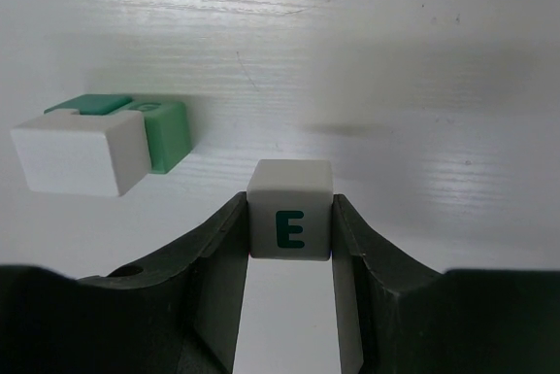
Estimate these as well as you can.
### If the teal-green cube located at x=166, y=122 tows the plain white cube located at x=71, y=152 behind it, which way is the pair heading in the image, left or right?
Right.

### Is it untrue that the teal-green cube located at x=166, y=122 is not right of the plain white cube located at x=71, y=152?
Yes.

